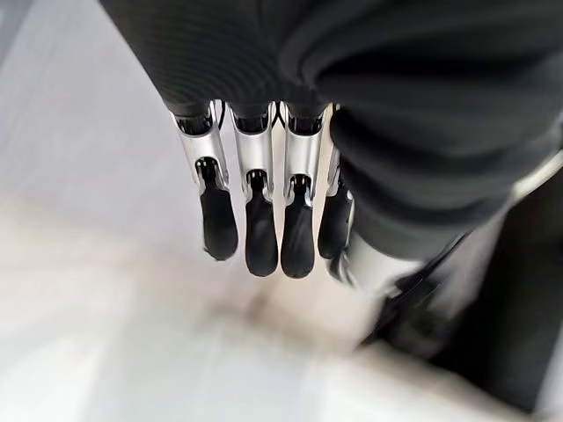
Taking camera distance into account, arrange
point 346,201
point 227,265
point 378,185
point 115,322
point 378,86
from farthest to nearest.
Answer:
point 227,265
point 115,322
point 346,201
point 378,185
point 378,86

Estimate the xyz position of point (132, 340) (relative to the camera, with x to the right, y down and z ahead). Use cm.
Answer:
(-8.5, 6.2, 15.2)

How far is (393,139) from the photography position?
57 mm

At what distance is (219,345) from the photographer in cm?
15.4

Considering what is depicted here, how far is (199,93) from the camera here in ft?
0.224

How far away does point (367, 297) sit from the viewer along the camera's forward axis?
0.720 feet

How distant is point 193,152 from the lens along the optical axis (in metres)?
0.112

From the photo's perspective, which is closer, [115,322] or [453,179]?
[453,179]

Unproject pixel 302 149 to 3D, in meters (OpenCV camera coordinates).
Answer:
(0.006, -0.033, 0.116)

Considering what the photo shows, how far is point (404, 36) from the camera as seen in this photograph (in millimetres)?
41

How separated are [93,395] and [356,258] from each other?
0.515 feet

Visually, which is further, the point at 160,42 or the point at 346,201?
the point at 346,201

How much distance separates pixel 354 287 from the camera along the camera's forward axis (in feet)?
0.363

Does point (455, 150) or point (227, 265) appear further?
point (227, 265)

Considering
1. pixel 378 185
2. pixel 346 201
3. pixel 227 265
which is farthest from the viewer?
pixel 227 265

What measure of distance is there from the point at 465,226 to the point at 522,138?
0.090 feet

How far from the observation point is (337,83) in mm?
51

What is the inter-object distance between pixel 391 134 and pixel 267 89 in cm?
3.0

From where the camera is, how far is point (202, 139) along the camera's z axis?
0.108 m

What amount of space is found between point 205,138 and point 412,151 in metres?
0.080

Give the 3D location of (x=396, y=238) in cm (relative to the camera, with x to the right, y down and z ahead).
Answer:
(3.2, 0.3, 8.1)

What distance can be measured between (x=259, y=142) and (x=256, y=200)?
2.5cm

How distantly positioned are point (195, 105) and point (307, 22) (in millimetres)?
54
